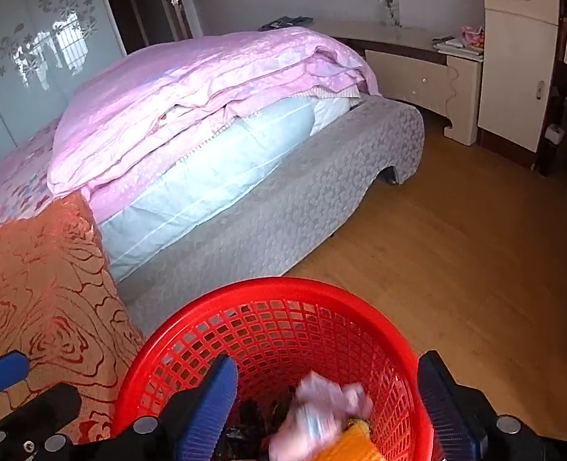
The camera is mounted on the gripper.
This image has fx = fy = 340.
Out of the dresser at x=517, y=59 and the pale snack bag at x=314, y=419, which is closer in?
The pale snack bag
Which sits closer to the camera, the surface at x=269, y=193 or the pink quilt at x=200, y=98, in this frame?
The pink quilt at x=200, y=98
Distance of the surface at x=352, y=1 from the lens? Round it.
~178 cm
Is it the case that the surface at x=280, y=11 lies farther from the camera than the surface at x=207, y=160? Write 1 for yes and 0 for no.
1
Work out whether the surface at x=81, y=340 or the surface at x=141, y=335 is the more distant one.
The surface at x=141, y=335
Any idea how far the pale snack bag at x=314, y=419 is from the dresser at x=517, y=59? Round it.
~128 cm
